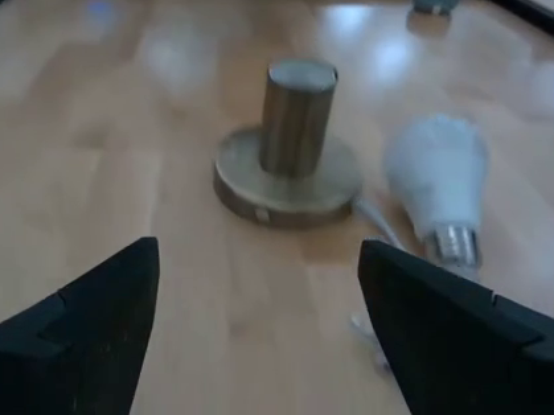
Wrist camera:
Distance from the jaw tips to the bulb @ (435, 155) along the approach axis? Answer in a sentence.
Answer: In the gripper's forward direction, the gap from the tips to the bulb @ (435, 155) measures 14.2 centimeters.
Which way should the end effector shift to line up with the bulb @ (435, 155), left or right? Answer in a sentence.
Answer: For alignment with the bulb @ (435, 155), the direction of travel is right.
